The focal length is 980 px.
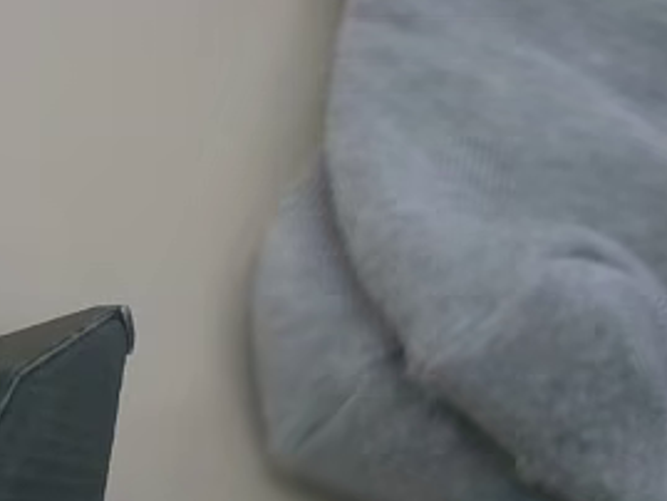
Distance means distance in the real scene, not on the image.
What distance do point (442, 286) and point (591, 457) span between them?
2.8 centimetres

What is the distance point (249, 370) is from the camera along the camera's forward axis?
0.471ft

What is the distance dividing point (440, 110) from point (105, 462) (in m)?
0.090

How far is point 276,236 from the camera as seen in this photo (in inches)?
5.85

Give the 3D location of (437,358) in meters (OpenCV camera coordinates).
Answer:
(0.012, 0.013, 0.119)

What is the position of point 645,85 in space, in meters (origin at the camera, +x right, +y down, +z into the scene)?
(0.063, -0.033, 0.197)

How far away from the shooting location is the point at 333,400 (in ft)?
0.421

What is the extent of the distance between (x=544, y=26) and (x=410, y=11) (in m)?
0.032

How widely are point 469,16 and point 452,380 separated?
0.303 feet

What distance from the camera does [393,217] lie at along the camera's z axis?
0.444ft

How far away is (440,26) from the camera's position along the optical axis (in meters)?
0.182

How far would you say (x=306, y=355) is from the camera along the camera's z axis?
0.133 m

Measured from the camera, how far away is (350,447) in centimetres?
12.7

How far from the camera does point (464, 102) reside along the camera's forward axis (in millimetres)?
165

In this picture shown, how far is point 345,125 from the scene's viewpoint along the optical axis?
0.154 metres

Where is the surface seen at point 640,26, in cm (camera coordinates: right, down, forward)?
(6.5, -4.8, 20.7)
